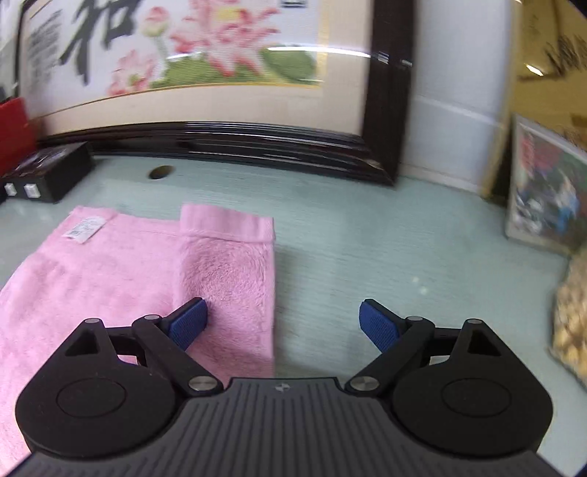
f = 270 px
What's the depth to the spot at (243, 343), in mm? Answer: Depth: 133 mm.
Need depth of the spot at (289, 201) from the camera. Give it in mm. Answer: Roughly 262 mm from the viewpoint.
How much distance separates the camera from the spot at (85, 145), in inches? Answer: Somewhere near 12.3 in.
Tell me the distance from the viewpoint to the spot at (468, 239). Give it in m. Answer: About 0.222 m.
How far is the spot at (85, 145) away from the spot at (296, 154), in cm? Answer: It's about 31.7 cm.
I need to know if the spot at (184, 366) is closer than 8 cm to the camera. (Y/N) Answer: Y
